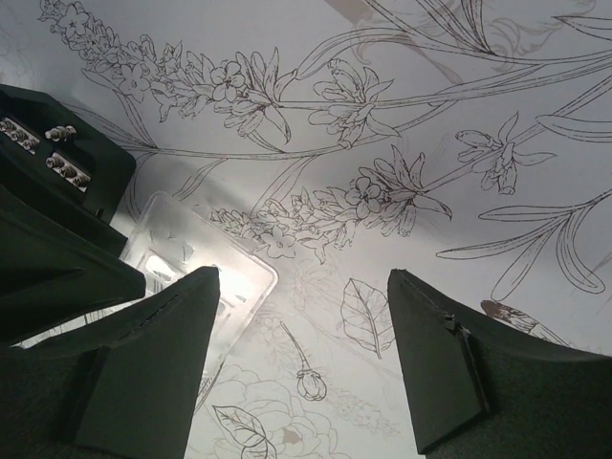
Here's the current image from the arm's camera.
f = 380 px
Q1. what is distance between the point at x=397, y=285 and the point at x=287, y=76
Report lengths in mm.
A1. 130 millimetres

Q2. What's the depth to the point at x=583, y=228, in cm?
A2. 18.3 centimetres

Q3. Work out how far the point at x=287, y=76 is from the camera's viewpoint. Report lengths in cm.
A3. 20.4 centimetres

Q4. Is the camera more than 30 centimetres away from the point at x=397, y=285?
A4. no

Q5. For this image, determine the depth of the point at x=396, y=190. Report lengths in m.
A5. 0.201 metres

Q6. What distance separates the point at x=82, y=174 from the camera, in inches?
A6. 8.5 inches

